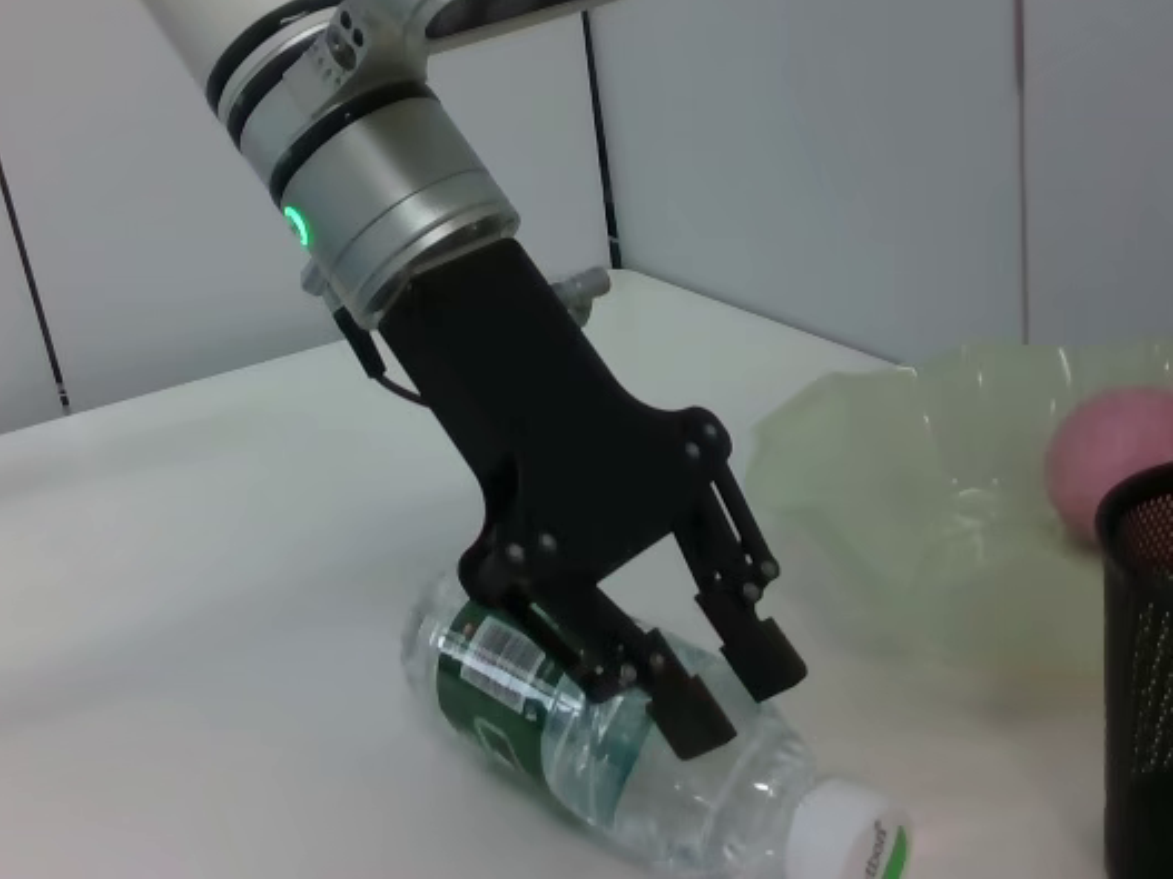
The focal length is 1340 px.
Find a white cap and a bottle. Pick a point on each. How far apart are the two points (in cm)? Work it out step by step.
White cap: at (849, 828), depth: about 35.2 cm
Bottle: at (744, 811), depth: about 36.6 cm
Offset across the image: about 2.4 cm
Depth offset = 36.6 - 35.2 = 1.4 cm
Total distance = sqrt(offset across the image^2 + depth offset^2) = sqrt(2.4^2 + 1.4^2) = 2.8 cm
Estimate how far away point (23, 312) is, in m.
0.886
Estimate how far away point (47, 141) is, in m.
0.862
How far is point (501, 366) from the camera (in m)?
0.350
